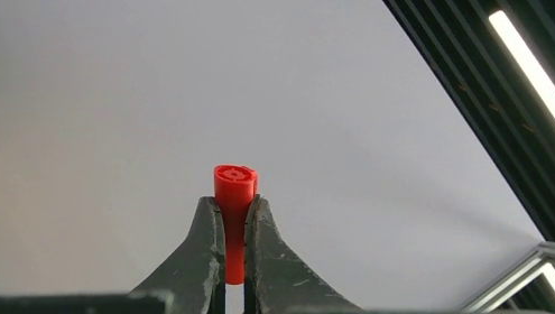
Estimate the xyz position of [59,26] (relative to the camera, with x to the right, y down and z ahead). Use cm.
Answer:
(-40.3, -24.2, 85.8)

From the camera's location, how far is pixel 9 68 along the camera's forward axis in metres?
0.837

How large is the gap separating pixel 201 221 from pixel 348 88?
0.838 metres

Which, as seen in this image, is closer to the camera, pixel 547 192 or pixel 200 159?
pixel 200 159

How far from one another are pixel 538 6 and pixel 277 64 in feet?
5.817

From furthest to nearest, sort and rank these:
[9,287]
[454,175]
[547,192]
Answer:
[547,192], [454,175], [9,287]

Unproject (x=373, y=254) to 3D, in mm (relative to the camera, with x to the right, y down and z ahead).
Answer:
(178, 180, 926)

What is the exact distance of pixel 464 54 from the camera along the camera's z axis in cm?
275.1

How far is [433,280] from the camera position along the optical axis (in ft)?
3.091

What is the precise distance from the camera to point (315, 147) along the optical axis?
3.014 feet

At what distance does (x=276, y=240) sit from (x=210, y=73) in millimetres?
813

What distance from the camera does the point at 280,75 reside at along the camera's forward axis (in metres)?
0.916

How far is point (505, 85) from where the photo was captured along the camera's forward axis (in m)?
2.636

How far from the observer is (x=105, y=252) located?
2.785 feet

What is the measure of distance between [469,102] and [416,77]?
2.219 m

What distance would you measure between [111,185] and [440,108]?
0.637 metres

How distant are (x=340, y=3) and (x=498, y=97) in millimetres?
2118

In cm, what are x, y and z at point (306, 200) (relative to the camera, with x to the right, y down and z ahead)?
(5.2, 8.0, 91.1)

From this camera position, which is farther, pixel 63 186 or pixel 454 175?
pixel 454 175

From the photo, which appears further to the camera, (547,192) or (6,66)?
(547,192)

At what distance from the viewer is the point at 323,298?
82mm

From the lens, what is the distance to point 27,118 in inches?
33.00

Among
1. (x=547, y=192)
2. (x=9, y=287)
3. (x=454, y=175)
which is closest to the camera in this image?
(x=9, y=287)
